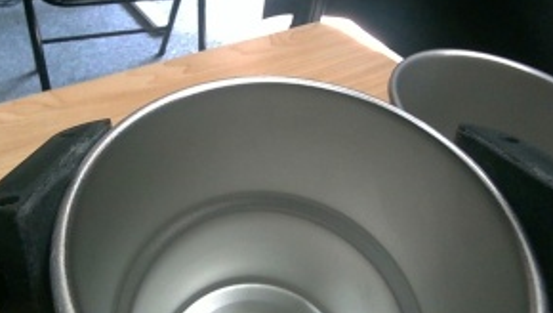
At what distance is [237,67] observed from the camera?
425 mm

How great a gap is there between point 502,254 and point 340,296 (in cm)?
4.1

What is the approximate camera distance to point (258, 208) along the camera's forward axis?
0.331 feet

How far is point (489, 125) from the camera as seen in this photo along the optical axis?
0.619 ft

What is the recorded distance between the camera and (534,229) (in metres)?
0.078

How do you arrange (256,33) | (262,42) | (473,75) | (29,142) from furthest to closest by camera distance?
1. (256,33)
2. (262,42)
3. (29,142)
4. (473,75)

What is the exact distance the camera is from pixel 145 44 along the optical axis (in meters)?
1.468

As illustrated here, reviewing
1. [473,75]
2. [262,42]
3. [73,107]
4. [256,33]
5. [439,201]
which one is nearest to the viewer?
[439,201]

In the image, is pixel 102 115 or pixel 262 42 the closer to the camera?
pixel 102 115

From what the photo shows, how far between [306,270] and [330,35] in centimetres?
44.9

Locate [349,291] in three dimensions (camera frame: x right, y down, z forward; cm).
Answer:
(1.7, 3.2, 10.3)

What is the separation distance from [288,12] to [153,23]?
1.727 ft

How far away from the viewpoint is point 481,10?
1177mm

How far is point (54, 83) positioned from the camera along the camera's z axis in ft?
4.035

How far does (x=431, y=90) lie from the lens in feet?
0.591

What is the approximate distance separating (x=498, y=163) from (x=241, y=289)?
65mm

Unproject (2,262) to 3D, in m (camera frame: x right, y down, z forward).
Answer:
(-0.044, 0.017, 0.064)

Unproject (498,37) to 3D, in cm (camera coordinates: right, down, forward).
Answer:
(60.3, -32.6, 115.7)

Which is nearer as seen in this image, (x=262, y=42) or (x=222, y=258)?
(x=222, y=258)

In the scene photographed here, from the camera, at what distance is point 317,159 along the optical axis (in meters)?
0.097

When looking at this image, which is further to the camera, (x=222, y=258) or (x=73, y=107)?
(x=73, y=107)

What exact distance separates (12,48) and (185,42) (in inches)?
23.64
